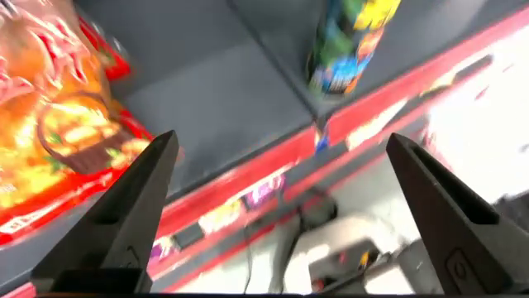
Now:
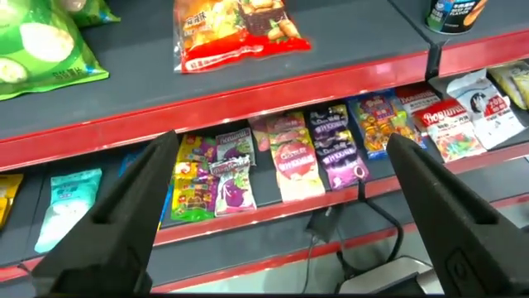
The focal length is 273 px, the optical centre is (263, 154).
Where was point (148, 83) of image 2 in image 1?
out of view
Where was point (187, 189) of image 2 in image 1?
hidden
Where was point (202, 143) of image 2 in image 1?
hidden
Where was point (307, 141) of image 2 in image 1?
hidden
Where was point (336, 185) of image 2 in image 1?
[255, 201]
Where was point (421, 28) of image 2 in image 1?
[303, 90]
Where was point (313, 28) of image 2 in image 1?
[176, 113]
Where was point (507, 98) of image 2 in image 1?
hidden
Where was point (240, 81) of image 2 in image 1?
hidden
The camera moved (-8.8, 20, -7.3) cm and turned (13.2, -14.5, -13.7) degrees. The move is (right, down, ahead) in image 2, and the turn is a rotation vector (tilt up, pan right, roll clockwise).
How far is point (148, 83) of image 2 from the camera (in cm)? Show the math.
Same point in image 1: out of view, so can't triangulate
Estimated depth ≈ 36.2 cm
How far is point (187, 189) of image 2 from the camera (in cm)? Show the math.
Same point in image 1: hidden, so can't triangulate
Estimated depth ≈ 70.9 cm
